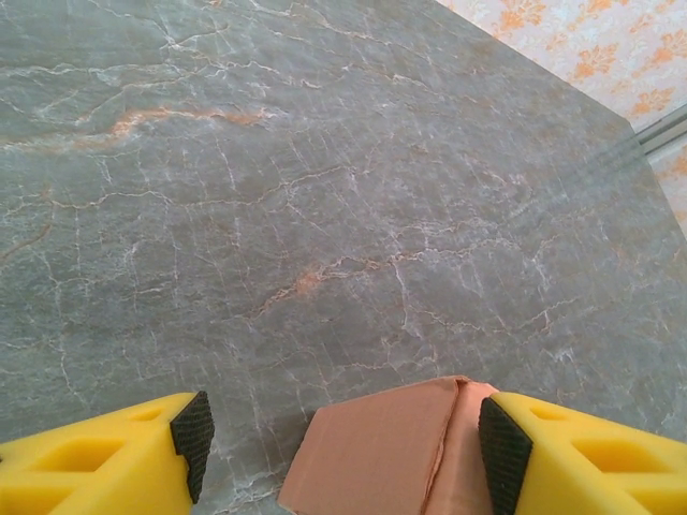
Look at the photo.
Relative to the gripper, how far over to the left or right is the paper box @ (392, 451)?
right by 0.5 inches

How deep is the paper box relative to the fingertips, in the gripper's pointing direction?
0.5 inches

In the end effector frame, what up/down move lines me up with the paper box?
down by 1.0 inches

